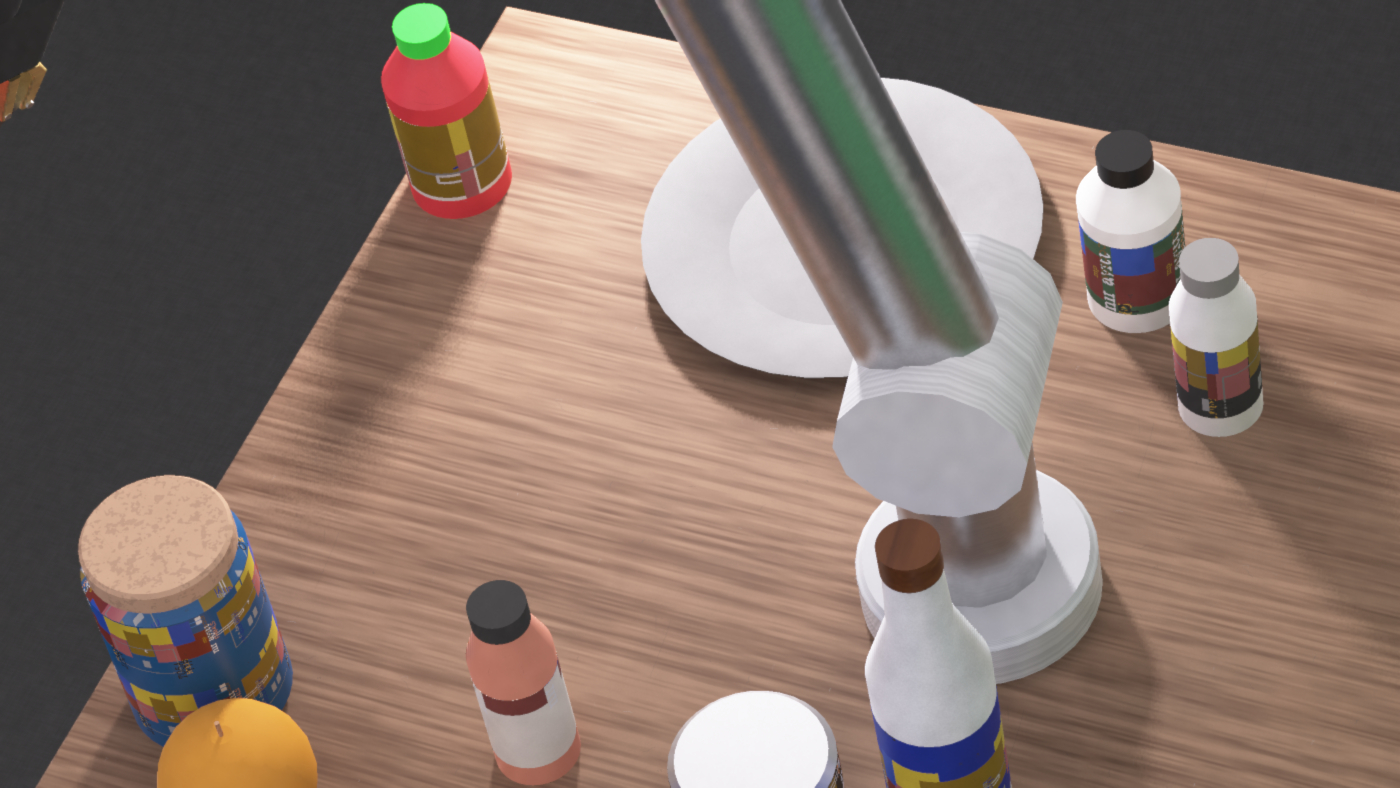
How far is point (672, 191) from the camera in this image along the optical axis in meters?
2.501

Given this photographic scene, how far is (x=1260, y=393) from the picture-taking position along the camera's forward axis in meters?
2.347

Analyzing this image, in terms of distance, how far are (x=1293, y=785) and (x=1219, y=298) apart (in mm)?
255

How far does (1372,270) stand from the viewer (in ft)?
7.908

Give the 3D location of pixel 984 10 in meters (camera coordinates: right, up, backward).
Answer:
(0.247, 0.332, -3.890)

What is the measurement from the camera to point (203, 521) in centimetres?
223.6

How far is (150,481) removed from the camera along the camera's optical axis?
225.8cm

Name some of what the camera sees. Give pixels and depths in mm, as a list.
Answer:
- bottle (444,117): 2469 mm

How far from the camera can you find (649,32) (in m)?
3.931

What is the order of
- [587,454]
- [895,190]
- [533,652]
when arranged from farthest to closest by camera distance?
[587,454]
[533,652]
[895,190]

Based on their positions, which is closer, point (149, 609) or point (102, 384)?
point (149, 609)

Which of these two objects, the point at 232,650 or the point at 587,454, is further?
the point at 587,454

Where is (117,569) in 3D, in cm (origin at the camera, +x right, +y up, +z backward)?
(-28.9, -8.7, -222.4)

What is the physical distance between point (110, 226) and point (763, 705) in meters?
1.747

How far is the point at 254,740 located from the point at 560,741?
0.504ft

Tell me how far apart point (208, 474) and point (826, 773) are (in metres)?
1.543

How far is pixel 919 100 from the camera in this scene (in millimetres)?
2519

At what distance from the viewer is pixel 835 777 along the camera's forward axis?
221.2 centimetres
